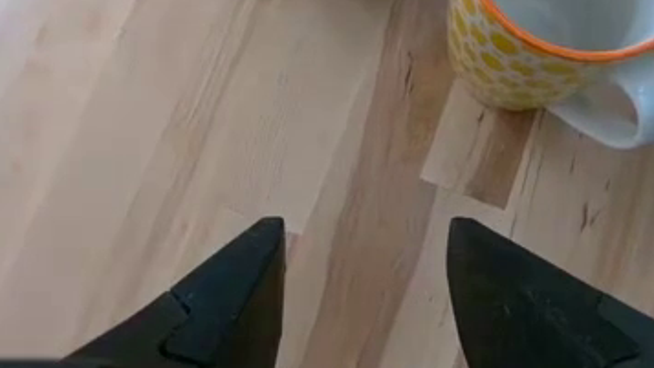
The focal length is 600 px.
What's the range from the camera to pixel [233, 220], in metres?
Answer:
0.300 metres
Depth order question: does pixel [561, 361] come after pixel [566, 244] going away from the camera?
Answer:
No
In this image, is pixel [347, 125] over 0.47 metres away from the camera?
Answer:
No
I'd like the distance from the camera to pixel [618, 242]. Give it in metres.
Answer:
0.287 metres
